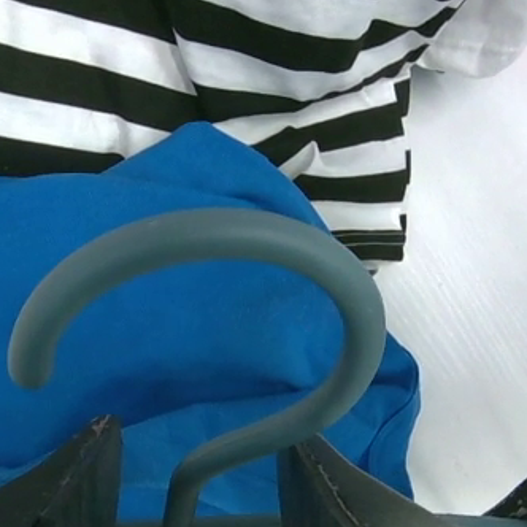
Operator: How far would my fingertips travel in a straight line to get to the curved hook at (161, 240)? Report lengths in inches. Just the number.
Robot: 2.9
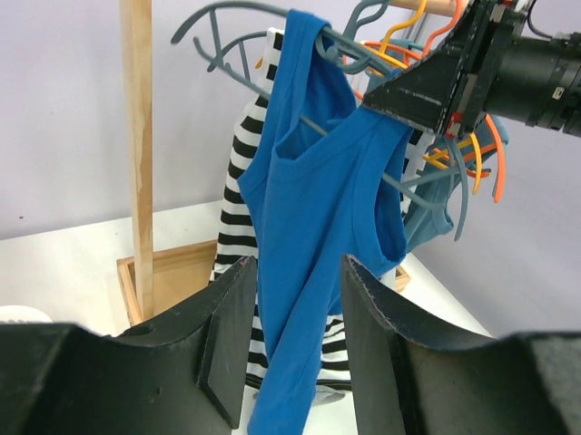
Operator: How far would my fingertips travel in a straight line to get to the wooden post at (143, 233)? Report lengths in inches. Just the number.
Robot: 13.9
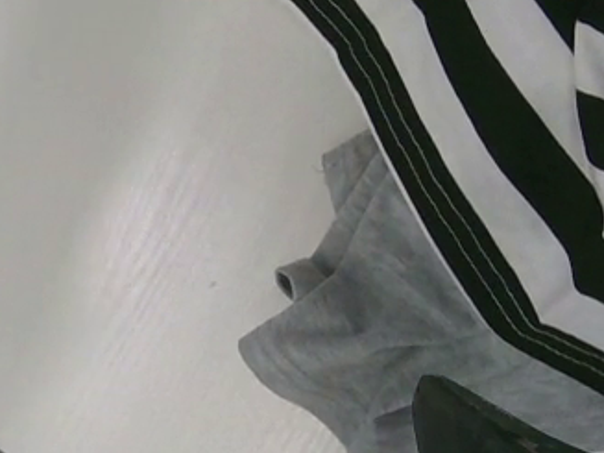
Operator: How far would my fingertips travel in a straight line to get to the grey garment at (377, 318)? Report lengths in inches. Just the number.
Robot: 5.7
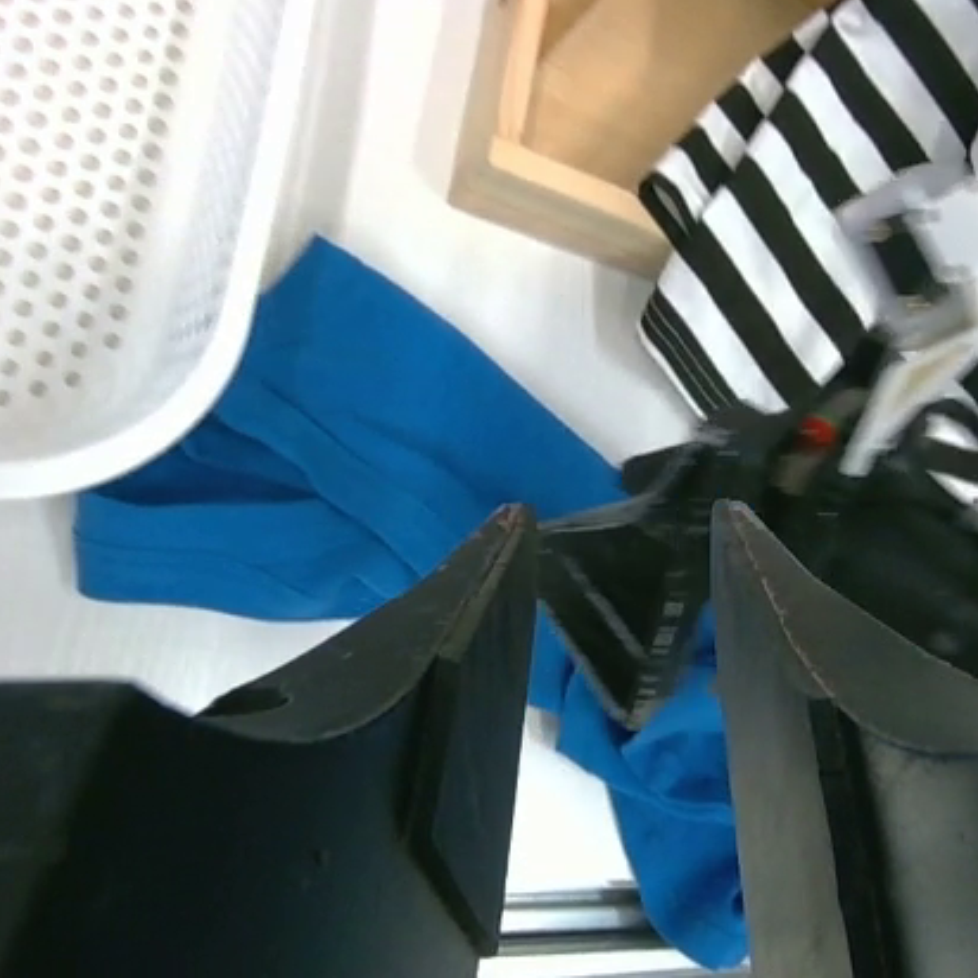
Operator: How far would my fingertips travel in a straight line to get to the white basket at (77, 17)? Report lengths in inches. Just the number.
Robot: 14.6
